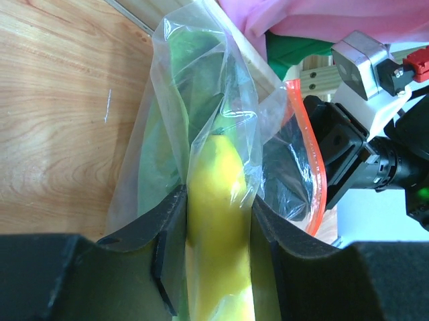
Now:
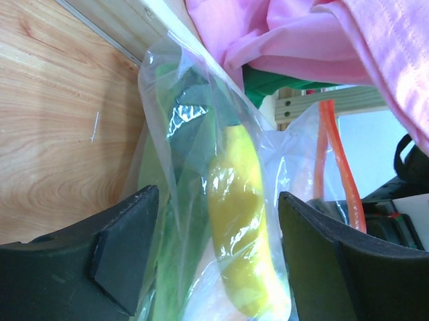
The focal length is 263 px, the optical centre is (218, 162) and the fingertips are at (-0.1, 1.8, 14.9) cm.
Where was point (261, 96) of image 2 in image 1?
[285, 67]
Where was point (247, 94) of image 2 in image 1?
[270, 65]
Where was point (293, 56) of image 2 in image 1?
[324, 16]
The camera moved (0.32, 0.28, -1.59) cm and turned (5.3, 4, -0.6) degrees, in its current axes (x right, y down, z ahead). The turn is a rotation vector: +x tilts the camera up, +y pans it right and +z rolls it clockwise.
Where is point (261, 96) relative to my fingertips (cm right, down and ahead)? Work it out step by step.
Match in image 1: (285, 67)
Lens distortion: small
With the camera's turn undone = (285, 67) rotated by (-5.3, -4, 0.6) degrees = (265, 95)
Parallax in x = 265 − 261 = 4 px, too small to triangulate
Estimated depth ≈ 35.3 cm
Right of the camera ≈ 5.7 cm
Down from the camera ≈ -9.0 cm
From the fingertips = (right, down, depth) − fingertips = (5.7, -9.0, 35.3) − (-0.1, 1.8, 14.9) = (5.8, -10.8, 20.4) cm
If I closed now, would that point be between the fingertips? no
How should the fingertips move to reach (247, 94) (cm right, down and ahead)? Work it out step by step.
Match in image 1: (270, 65)
Lens distortion: small
With the camera's turn undone = (270, 65) rotated by (-5.3, -4, 0.6) degrees = (251, 93)
Parallax in x = 251 − 247 = 4 px, too small to triangulate
Estimated depth ≈ 34.1 cm
Right of the camera = (x − centre x) × depth / focal length = (247 − 218) × 34.1 / 263 = 3.8 cm
Down from the camera = (y − centre y) × depth / focal length = (94 − 162) × 34.1 / 263 = -8.8 cm
From the fingertips = (right, down, depth) − fingertips = (3.8, -8.8, 34.1) − (-0.1, 1.8, 14.9) = (3.9, -10.6, 19.2) cm
If I closed now, would that point be between the fingertips? no
